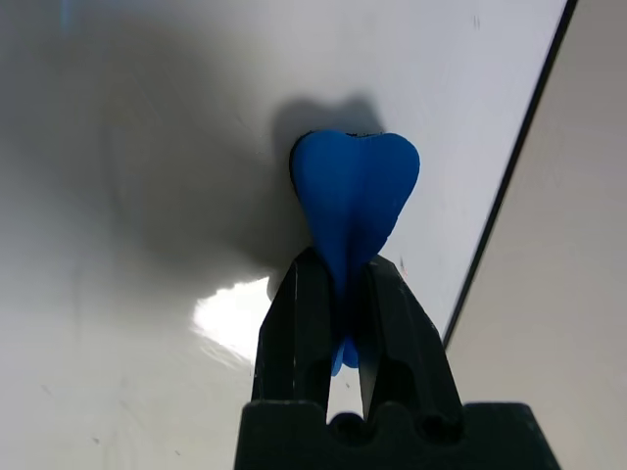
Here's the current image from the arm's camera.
Please verify whether the lens is less than 2 inches from the eraser seen at <354, 201>.

nope

From where this photo was taken, how far away is pixel <422, 324>? Round it.

3 inches

Find the distance between pixel <311, 362> and the camera. Round it.

3 inches

Report the depth value at pixel <409, 331>. Round it.

3 inches

Along the viewing direction, how far away is pixel <313, 207>? Round it.

4 inches

Find the distance between pixel <299, 305> and the camera. Round it.

4 inches

Answer this for the image: pixel <425, 327> closer to the camera than pixel <321, 247>?

yep

